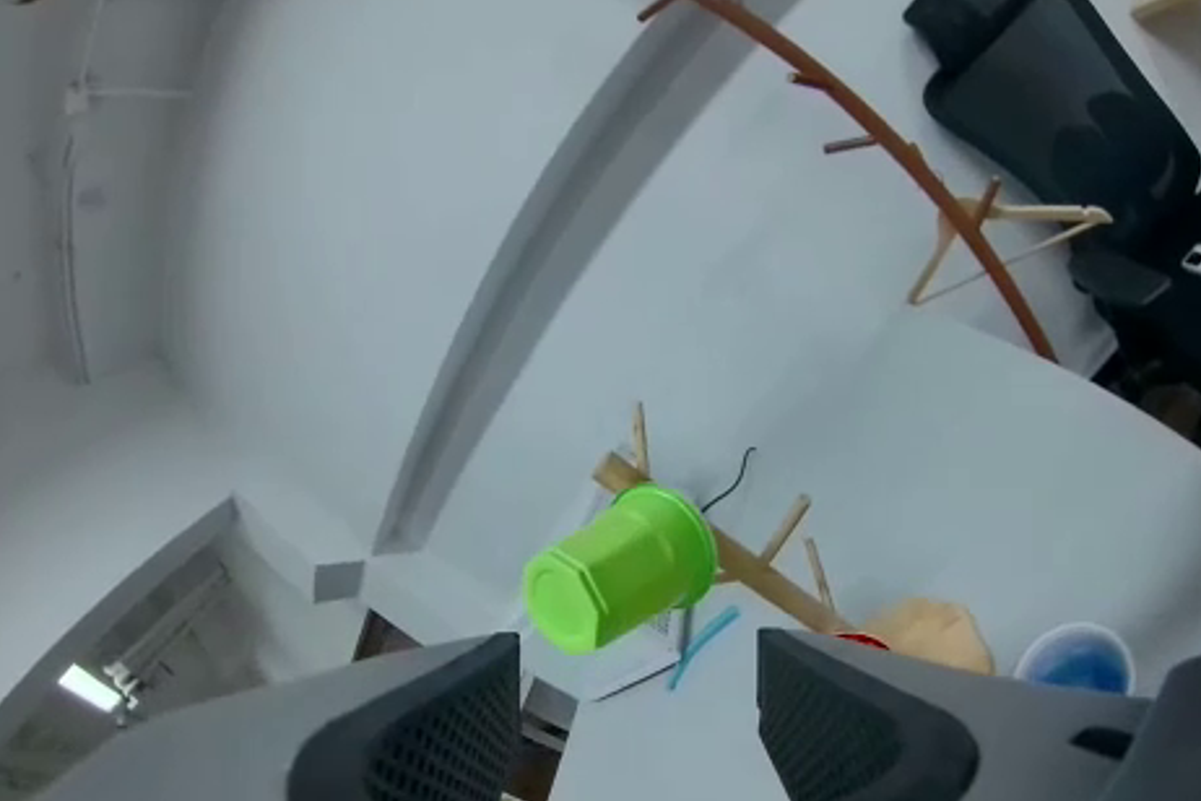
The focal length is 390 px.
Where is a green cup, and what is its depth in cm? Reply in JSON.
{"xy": [645, 555], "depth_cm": 16.4}
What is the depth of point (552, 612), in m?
0.15
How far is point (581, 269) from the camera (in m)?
0.90
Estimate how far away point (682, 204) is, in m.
0.79
